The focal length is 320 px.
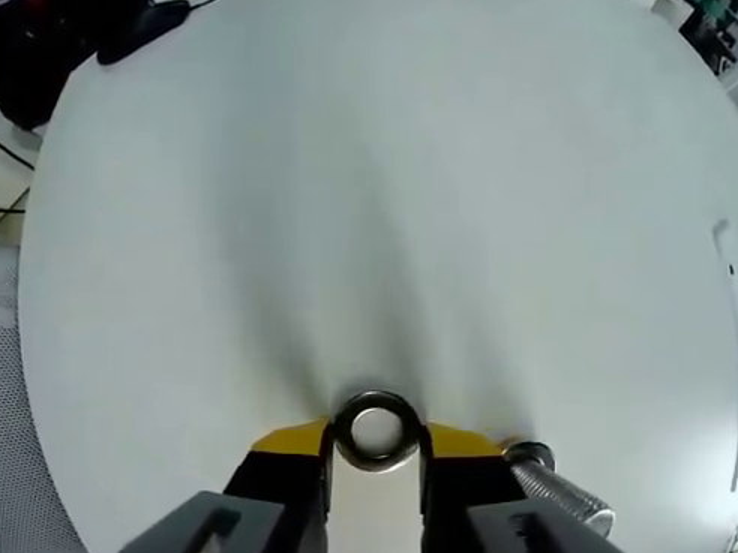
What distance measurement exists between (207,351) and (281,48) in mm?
199

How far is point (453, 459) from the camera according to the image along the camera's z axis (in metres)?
0.078

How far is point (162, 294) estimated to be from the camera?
134mm

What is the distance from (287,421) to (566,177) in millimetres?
195

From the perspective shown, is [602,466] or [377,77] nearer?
[602,466]

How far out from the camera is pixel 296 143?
0.504 feet

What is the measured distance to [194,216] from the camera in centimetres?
14.4

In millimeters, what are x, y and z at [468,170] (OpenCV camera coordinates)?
(51, -55, 152)

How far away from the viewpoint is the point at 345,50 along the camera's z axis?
173 millimetres

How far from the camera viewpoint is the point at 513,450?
0.111 m

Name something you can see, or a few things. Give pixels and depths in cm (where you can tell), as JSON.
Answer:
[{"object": "threaded bolt", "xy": [554, 484]}, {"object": "steel washer", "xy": [375, 433], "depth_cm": 12.0}]

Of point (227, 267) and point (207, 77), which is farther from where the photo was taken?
point (207, 77)

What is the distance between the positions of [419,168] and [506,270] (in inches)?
2.56

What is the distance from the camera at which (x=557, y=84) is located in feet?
0.572

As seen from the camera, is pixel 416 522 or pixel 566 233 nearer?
pixel 416 522

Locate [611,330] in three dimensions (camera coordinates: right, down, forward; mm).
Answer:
(132, 27, 134)

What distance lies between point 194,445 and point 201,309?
0.219 feet

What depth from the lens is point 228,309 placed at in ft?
0.438
